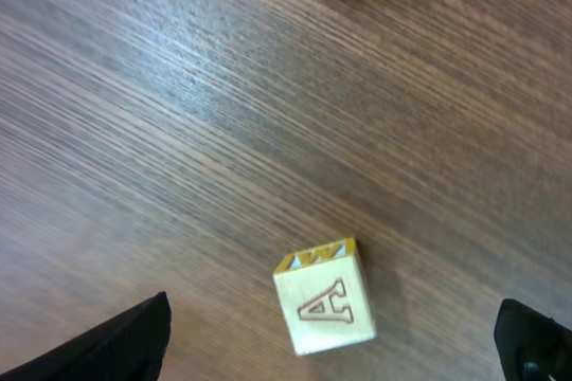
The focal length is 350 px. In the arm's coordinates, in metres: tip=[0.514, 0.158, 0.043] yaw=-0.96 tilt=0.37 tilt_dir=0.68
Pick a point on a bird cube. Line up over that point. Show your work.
Bird cube: at (320, 285)
Spot straight below the gripper: (334, 282)
Gap right in the image ≈ -0.005 m
Gap up in the image ≈ -0.002 m
Image right, in the arm's axes = (cos(yaw), sin(yaw)) = (cos(-0.96), sin(-0.96)) = (0.574, -0.819)
Image up, in the arm's axes = (-sin(yaw), cos(yaw)) = (0.819, 0.574)
Move = gap right × image right + gap up × image up = -0.005 × (0.574, -0.819) + (-0.002) × (0.819, 0.574) = (-0.005, 0.003) m
New position = tip + move = (0.514, 0.158) + (-0.005, 0.003) = (0.509, 0.161) m
Length of the move = √((-0.005)² + 0.003²) = 0.006 m
Lined up already (within 0.02 m)? 0.006 < 0.02, so yes
